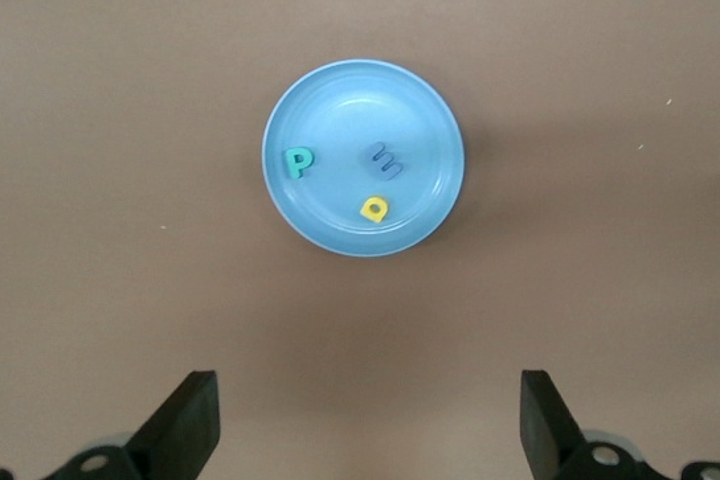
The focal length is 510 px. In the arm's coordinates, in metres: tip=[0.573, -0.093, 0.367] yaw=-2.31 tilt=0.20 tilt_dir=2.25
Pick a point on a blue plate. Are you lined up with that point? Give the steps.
Blue plate: pixel (363, 150)
Spot straight below the gripper: (404, 145)
Gap right in the image: about -0.041 m
Gap up in the image: about -0.004 m
Image right, in the arm's axes = (cos(yaw), sin(yaw)) = (cos(-2.31), sin(-2.31)) = (-0.674, -0.739)
Image up, in the arm's axes = (-sin(yaw), cos(yaw)) = (0.739, -0.674)
Move = gap right * image right + gap up * image up = -0.041 * (-0.674, -0.739) + (-0.004) * (0.739, -0.674) = (0.025, 0.033) m
New position = tip + move = (0.573, -0.093) + (0.025, 0.033) = (0.598, -0.060) m
Length of the move = sqrt(0.025^2 + 0.033^2) = 0.041 m
Lined up (within 0.02 m)? 0.041 >= 0.02, so no
